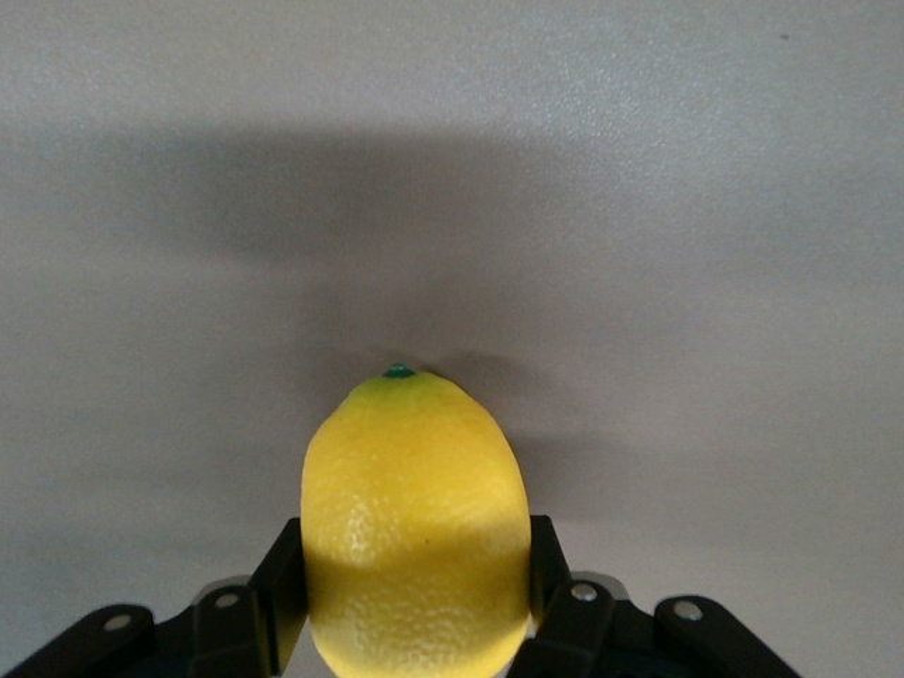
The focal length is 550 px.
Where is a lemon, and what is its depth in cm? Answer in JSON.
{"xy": [415, 516], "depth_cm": 12.5}
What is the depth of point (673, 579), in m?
0.189
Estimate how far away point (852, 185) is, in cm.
14.4
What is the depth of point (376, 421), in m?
0.140
